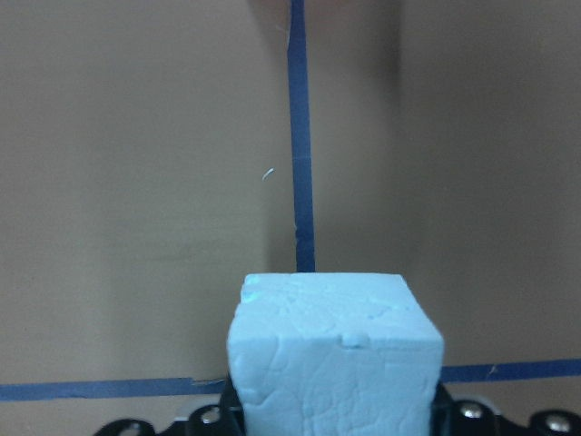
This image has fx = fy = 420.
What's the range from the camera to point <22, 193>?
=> 22.0 cm.
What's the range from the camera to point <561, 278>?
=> 22.6 cm.
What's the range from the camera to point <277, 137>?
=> 21.8 cm.
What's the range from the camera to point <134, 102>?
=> 21.6 cm.
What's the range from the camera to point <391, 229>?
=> 22.3 cm.
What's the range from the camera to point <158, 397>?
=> 23.1 cm.
